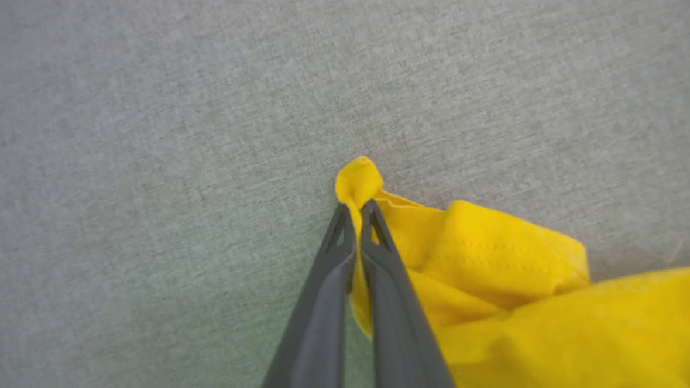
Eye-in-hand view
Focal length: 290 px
distance camera to the point at <603, 102> (centimetres)	9.4
measured depth of the point at <620, 274> (centimetres)	9.3
estimated depth of the point at <626, 251> (centimetres)	9.3
measured distance the point at <501, 108> to the point at <603, 102> (centimetres)	3.6
range to the point at <321, 232> (centimetres)	9.8
estimated depth of the point at <501, 108> (centimetres)	9.6
the point at <439, 84> camera distance (centimetres)	9.7
